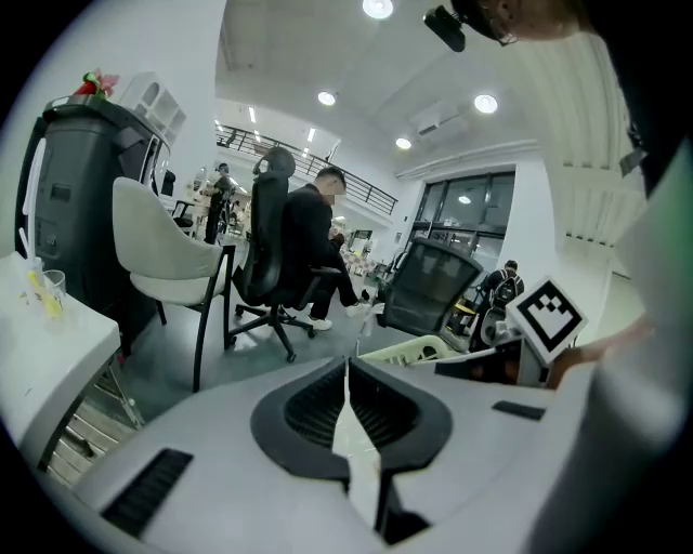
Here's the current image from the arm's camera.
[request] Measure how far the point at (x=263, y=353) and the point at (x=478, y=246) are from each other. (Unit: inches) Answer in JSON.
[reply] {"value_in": 199.0}
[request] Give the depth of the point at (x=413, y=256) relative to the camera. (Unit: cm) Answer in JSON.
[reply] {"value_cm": 89.9}
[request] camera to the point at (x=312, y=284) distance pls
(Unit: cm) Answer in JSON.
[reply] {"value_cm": 89.0}
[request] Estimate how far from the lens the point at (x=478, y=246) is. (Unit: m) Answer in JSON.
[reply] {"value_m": 3.604}
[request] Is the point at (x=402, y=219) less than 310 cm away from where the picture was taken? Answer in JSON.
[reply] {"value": false}
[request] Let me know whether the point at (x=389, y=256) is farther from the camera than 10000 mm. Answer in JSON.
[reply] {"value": false}
